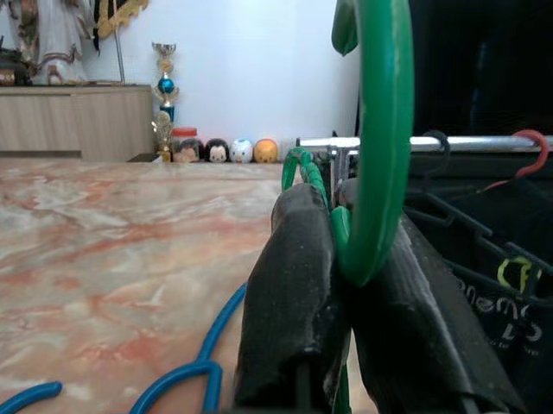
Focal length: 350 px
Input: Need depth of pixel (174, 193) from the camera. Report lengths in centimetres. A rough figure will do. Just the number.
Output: 59
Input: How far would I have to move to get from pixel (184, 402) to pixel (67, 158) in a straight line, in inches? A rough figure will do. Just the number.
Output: 37
